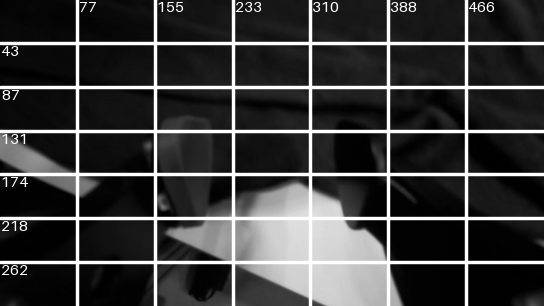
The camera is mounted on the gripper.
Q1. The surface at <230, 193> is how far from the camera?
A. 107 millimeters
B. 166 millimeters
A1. B

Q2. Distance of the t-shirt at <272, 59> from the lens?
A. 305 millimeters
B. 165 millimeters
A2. B

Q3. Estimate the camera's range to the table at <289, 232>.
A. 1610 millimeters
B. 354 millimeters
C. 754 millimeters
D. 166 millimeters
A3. D

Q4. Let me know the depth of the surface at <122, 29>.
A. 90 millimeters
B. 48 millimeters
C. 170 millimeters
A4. C

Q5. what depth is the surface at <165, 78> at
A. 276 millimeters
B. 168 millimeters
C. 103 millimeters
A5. B

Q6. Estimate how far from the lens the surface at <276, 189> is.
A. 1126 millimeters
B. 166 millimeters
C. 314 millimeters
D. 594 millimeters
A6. B

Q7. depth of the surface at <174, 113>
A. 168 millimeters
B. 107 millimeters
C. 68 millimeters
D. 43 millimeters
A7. A

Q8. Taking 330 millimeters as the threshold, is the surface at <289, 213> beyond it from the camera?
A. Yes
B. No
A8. B

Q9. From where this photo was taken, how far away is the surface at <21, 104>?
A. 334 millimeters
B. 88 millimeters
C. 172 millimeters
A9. C

